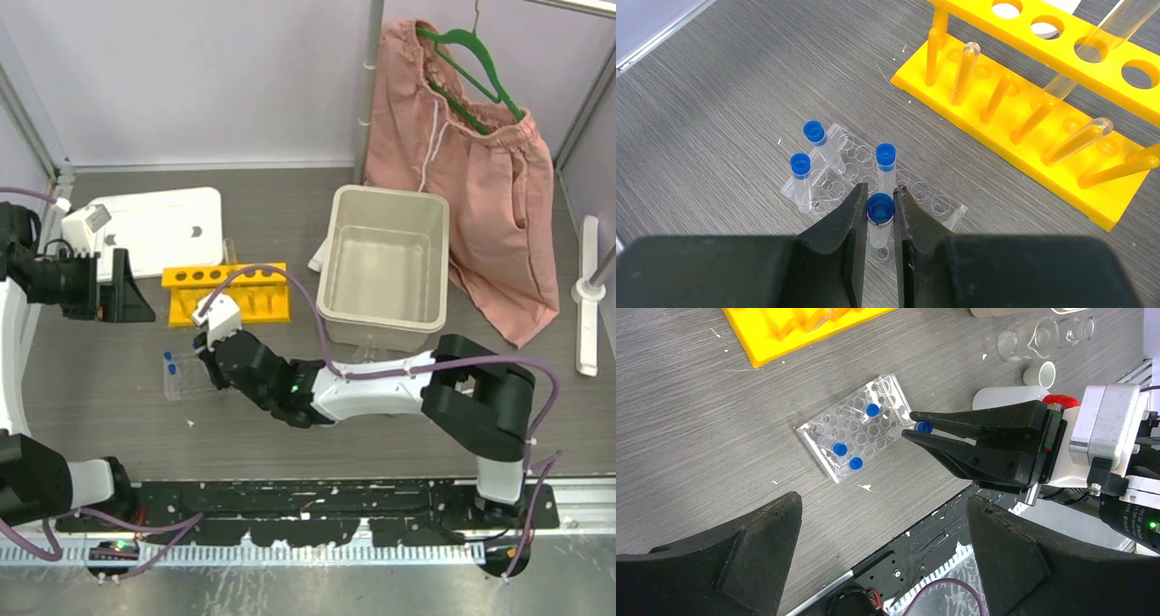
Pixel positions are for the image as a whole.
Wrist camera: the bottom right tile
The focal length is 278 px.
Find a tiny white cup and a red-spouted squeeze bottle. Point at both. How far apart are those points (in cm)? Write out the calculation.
Tiny white cup: pixel (1041, 373), depth ≈ 46.2 cm
Red-spouted squeeze bottle: pixel (1007, 395), depth ≈ 39.4 cm
Offset in the image plane ≈ 10.2 cm
Depth offset = 46.2 − 39.4 = 6.8 cm
Total distance = √(offset in the image plane² + depth offset²) = √(10.2² + 6.8²) = 12.3 cm
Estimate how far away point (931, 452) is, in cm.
28.0
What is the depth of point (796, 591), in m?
0.37
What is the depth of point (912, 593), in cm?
46.3
